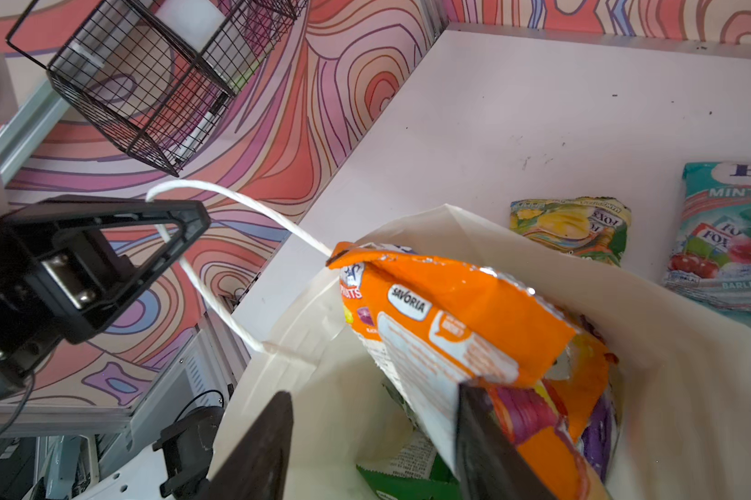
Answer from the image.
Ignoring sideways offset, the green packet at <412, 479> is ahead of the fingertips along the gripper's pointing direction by 8 cm.
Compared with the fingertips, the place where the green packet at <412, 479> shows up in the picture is lower.
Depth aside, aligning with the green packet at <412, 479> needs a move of 4 cm right and 20 cm down.
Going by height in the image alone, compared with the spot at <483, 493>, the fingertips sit higher.
